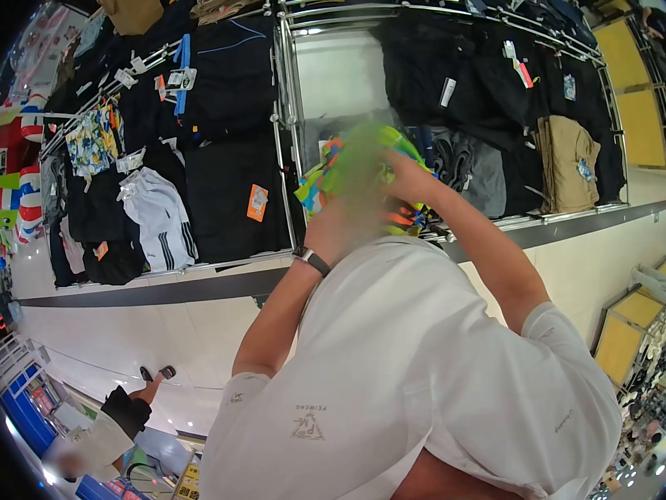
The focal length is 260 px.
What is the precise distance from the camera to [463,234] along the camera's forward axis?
0.40m

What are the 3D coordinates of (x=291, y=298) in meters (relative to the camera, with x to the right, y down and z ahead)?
(-0.068, 0.079, 0.408)

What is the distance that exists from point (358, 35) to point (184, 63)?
21.71 inches

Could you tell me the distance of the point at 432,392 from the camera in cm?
18.1

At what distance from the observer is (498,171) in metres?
0.63

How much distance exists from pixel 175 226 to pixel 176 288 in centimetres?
132.9

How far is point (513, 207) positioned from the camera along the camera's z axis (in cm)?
75.5

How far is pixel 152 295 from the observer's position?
1.79 m

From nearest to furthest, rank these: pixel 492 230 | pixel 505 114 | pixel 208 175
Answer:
pixel 492 230
pixel 505 114
pixel 208 175

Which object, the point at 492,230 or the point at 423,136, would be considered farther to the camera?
the point at 423,136

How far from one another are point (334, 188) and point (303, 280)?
0.29m

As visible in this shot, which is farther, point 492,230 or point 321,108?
point 321,108

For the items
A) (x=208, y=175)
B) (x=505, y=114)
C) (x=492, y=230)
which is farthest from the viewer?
(x=208, y=175)

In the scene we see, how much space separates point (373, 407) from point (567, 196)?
0.95m

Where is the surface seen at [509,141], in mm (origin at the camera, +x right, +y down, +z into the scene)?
(458, -287, 513)

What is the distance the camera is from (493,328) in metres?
0.23

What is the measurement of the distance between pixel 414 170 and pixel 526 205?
0.64 m

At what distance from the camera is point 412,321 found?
25.7 centimetres

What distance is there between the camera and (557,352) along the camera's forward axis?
0.17 m

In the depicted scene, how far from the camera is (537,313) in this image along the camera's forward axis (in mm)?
246

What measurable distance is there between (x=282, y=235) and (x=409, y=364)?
0.53 m

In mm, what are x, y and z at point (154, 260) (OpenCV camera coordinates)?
(-627, 41, 738)

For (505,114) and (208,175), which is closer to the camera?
(505,114)
